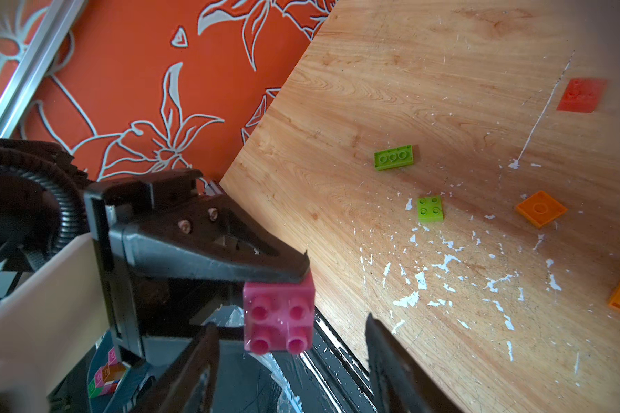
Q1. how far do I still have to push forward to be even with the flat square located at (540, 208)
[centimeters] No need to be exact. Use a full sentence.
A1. Only counting the approach direction, the flat square located at (540, 208) is forward of the fingertip plane by 19cm.

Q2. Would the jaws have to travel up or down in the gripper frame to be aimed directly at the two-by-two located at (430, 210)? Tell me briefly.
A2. Shift down.

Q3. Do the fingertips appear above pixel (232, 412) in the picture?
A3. Yes.

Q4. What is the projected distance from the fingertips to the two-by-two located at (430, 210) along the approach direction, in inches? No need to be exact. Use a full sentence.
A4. Along the tool axis, the two-by-two located at (430, 210) sits beyond the tool tip by 10in.

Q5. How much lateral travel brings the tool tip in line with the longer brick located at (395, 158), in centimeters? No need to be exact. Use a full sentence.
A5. Lining my fingers up with the longer brick located at (395, 158) takes a sideways move of 18cm right.

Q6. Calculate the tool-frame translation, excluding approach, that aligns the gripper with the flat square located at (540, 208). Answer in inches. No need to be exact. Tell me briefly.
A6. Shift 12in right and 2in down.

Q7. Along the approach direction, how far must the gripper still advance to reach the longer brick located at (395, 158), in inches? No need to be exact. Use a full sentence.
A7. The along-axis distance from the fingertips to the longer brick located at (395, 158) works out to 13in.

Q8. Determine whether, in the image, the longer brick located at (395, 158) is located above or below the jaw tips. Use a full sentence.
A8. The longer brick located at (395, 158) appears above the jaw tips in the image.

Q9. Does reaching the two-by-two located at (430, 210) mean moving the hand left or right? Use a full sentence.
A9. Relative to my fingers, the two-by-two located at (430, 210) is on my right.

